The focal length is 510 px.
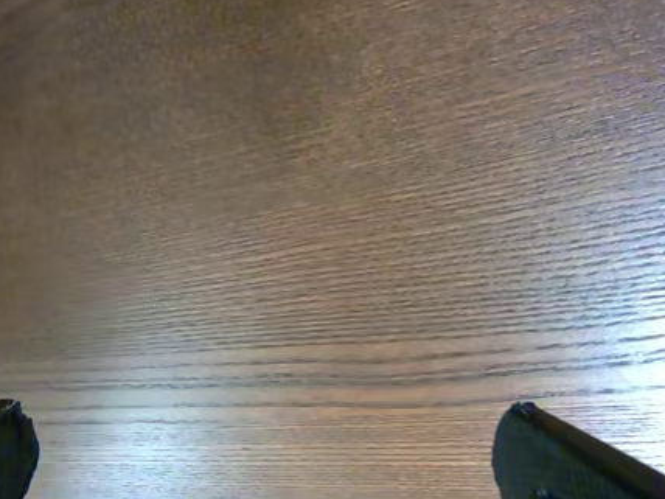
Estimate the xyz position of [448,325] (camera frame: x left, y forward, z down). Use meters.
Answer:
(-0.039, 0.181, 0.026)

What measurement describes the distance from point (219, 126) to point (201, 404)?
12.1 centimetres

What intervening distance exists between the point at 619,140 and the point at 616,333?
61 mm

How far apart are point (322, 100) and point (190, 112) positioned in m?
0.047

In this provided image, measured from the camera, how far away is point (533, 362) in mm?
180

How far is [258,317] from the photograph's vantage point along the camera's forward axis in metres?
0.194

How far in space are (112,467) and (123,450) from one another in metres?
0.016

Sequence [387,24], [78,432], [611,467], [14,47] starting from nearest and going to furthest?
[611,467] < [387,24] < [14,47] < [78,432]

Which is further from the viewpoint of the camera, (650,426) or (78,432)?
(78,432)

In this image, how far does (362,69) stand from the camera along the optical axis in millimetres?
155

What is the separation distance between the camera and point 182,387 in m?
0.214

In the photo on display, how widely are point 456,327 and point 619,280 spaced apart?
0.050m

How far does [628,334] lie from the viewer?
171 millimetres

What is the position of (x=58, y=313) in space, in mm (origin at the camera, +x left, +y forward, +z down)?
(123, 212, 29)

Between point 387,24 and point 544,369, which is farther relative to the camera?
point 544,369

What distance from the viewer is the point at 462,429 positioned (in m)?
0.195

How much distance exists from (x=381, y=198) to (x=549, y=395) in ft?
0.293

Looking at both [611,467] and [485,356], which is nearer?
[611,467]

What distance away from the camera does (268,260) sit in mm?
184

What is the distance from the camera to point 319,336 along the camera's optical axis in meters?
0.192

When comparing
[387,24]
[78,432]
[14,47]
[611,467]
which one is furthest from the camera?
[78,432]

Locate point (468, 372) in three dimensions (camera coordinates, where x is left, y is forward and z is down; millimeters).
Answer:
(-47, 186, 43)

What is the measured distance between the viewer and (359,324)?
187 millimetres
